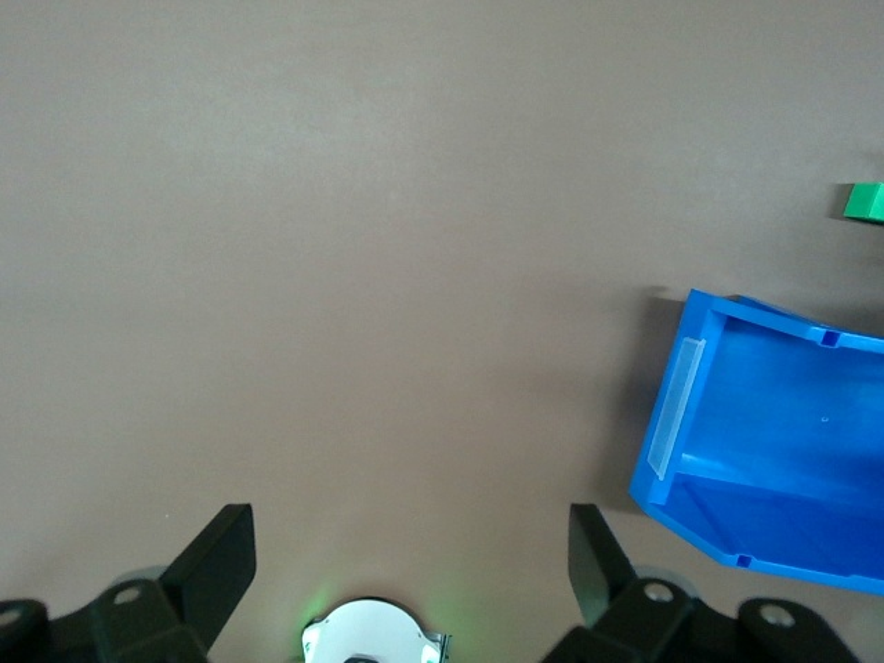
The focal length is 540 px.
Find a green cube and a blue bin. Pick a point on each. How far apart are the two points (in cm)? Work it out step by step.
Green cube: pixel (863, 202), depth ≈ 53.7 cm
Blue bin: pixel (772, 456), depth ≈ 62.9 cm
Gap across the image ≈ 28.0 cm
Depth gap = 62.9 − 53.7 = 9.2 cm
Distance = √(gap across the image² + depth gap²) = √(28.0² + 9.2²) = 29.5 cm
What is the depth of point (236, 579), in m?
0.140
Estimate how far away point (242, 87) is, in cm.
56.8
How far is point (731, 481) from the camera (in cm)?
63.9
